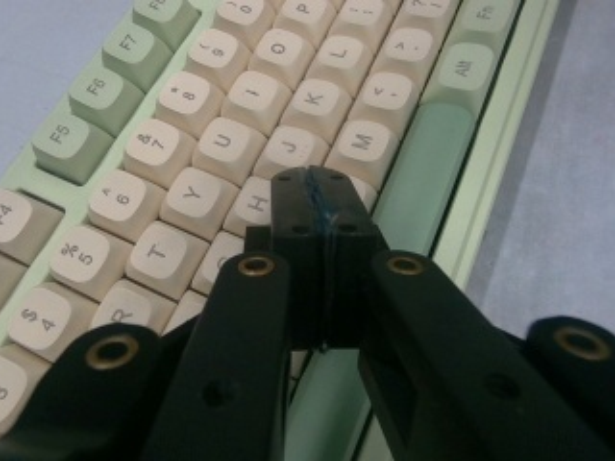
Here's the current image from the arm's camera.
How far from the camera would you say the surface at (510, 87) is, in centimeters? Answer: About 13.2 cm
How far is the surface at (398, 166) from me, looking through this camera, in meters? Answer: About 0.119 m
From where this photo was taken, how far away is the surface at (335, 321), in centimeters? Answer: About 8.7 cm
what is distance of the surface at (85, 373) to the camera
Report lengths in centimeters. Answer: About 5.6 cm
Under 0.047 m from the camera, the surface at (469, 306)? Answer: No
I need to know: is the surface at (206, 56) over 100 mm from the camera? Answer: Yes
